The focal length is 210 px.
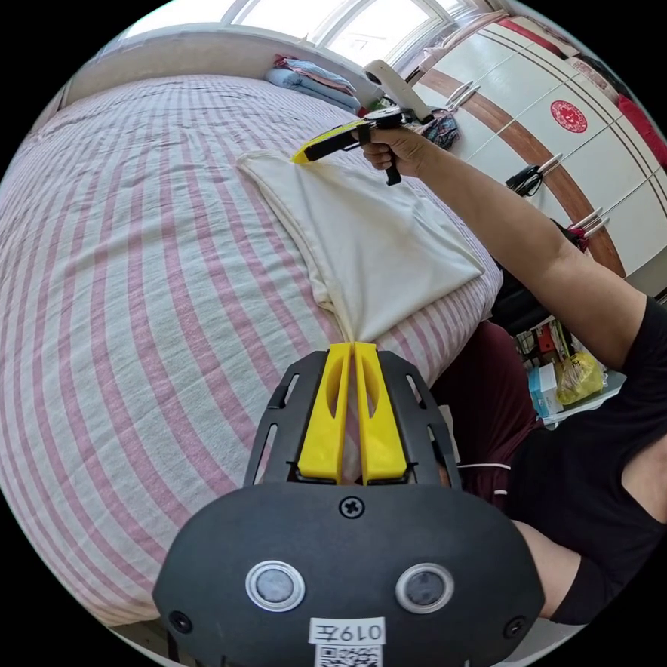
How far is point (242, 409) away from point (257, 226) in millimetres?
250

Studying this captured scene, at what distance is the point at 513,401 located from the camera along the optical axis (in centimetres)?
52.1

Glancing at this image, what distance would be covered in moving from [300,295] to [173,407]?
0.604 feet

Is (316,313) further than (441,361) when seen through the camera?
No

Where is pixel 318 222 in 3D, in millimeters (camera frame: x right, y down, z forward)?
(-25, -178, 318)

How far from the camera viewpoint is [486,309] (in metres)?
0.596

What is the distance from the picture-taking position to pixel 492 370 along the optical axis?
57.4 cm

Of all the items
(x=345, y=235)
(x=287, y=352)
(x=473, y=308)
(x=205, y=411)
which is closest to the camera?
(x=205, y=411)

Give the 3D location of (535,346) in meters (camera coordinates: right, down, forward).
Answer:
(2.491, 0.131, 1.889)

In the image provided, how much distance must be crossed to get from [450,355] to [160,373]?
45.2 cm

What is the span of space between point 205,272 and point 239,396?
14.5cm

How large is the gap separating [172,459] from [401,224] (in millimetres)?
580

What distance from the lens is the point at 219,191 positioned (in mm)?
277

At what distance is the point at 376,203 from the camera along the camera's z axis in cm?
45.2

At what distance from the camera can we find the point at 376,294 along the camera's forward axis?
0.315m

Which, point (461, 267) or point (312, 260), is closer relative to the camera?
point (312, 260)

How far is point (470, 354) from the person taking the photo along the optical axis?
0.627 meters

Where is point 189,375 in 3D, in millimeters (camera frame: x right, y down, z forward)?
(-130, 36, 163)

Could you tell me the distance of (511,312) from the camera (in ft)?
5.597

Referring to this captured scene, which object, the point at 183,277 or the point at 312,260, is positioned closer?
the point at 183,277

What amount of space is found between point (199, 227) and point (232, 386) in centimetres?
21.9

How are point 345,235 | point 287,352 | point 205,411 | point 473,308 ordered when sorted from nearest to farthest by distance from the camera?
point 205,411 < point 287,352 < point 345,235 < point 473,308

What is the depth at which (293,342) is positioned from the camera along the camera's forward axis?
0.743 ft
